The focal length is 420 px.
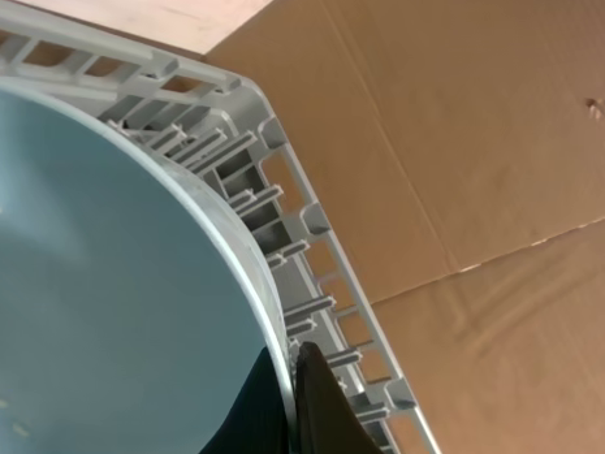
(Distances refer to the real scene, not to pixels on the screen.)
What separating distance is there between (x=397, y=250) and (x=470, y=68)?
0.727 feet

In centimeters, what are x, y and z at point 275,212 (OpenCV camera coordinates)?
(-2.8, -1.5, 43.3)

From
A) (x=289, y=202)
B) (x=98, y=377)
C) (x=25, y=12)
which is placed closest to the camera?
(x=98, y=377)

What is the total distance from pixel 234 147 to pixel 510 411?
459 mm

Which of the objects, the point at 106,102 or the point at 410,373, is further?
the point at 410,373

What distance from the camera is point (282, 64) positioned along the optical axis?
0.530 m

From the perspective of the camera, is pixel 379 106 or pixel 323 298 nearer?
pixel 323 298

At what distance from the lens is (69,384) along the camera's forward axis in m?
0.142

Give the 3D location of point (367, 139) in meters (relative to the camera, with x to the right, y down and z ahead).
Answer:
(0.078, -0.105, 0.515)

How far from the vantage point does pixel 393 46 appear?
48.4 centimetres

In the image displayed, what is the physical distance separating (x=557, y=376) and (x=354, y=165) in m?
0.341

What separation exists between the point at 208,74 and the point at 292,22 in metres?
0.221

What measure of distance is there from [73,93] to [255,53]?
0.326 meters

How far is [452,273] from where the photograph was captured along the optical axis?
1.697ft

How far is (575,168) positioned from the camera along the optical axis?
45.3 centimetres

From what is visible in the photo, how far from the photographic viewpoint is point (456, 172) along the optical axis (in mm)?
490

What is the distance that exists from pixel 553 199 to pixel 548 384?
0.720ft

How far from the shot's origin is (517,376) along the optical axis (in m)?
0.519

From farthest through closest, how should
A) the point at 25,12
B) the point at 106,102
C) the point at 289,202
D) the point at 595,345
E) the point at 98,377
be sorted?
the point at 595,345
the point at 289,202
the point at 106,102
the point at 25,12
the point at 98,377

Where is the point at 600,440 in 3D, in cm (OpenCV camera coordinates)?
(34.2, 24.6, 50.2)

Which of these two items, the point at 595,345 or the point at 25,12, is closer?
the point at 25,12

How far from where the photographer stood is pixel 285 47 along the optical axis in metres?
0.524

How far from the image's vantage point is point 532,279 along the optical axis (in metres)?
0.490
